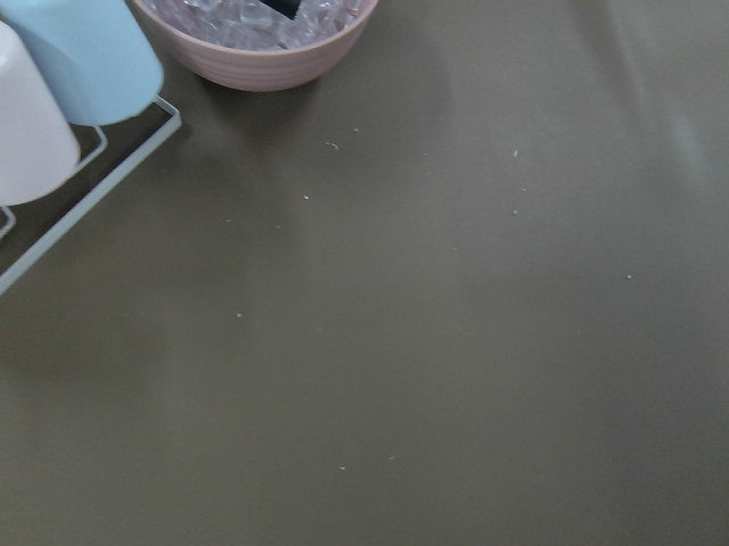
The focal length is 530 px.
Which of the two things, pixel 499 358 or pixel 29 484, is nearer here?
pixel 29 484

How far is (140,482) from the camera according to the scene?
0.348 m

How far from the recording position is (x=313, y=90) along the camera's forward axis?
470mm

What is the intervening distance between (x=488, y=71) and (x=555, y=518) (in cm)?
39.4

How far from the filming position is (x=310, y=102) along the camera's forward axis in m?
0.465

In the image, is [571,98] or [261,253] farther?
[571,98]

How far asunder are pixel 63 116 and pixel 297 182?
0.175m

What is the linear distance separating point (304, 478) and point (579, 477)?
205 mm

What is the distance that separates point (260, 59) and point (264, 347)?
0.667 feet

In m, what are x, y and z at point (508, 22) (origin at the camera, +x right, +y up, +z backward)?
(0.145, 0.256, -0.533)

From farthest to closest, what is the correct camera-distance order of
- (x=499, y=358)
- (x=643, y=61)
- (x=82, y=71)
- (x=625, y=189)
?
(x=643, y=61), (x=625, y=189), (x=499, y=358), (x=82, y=71)

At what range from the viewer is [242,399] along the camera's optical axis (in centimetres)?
37.5

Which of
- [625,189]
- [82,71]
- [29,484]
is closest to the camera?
[82,71]

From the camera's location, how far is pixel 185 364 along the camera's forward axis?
14.83 inches

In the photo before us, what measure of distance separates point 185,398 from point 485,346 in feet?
0.748

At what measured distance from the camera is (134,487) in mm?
346

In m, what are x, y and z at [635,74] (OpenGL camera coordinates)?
(0.275, 0.206, -0.539)

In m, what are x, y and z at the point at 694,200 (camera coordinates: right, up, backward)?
(0.310, 0.071, -0.498)

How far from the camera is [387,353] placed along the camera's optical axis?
0.403m

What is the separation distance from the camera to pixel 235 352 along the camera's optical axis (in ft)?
1.263

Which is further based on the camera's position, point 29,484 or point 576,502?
point 576,502

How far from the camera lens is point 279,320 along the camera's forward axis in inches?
15.67

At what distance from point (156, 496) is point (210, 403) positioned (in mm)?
67
